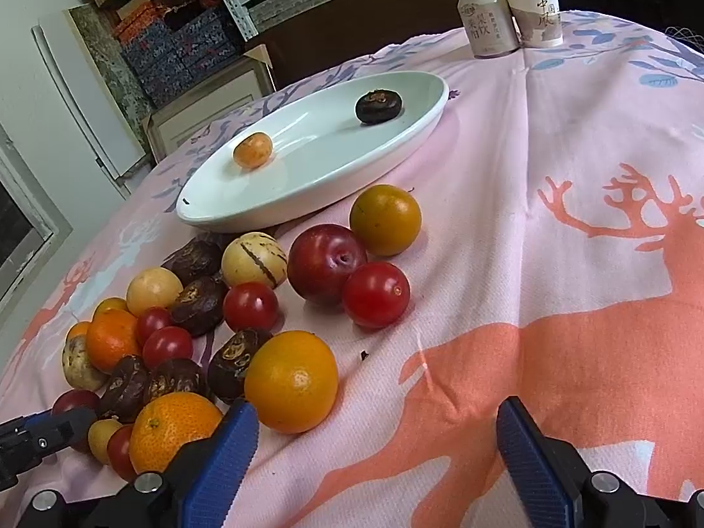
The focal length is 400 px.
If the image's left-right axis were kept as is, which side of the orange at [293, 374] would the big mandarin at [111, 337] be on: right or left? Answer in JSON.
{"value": "left"}
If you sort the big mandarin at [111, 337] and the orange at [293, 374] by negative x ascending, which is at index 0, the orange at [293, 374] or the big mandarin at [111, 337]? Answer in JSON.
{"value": "the orange"}
